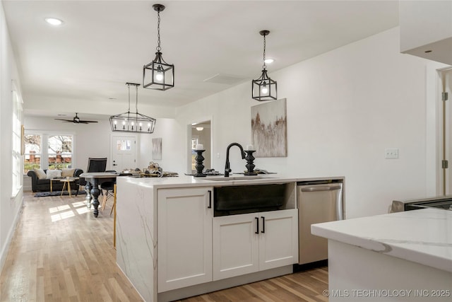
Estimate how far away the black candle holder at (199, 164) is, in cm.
295.7
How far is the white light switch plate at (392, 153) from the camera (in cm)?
349.4
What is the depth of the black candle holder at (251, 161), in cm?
324.6
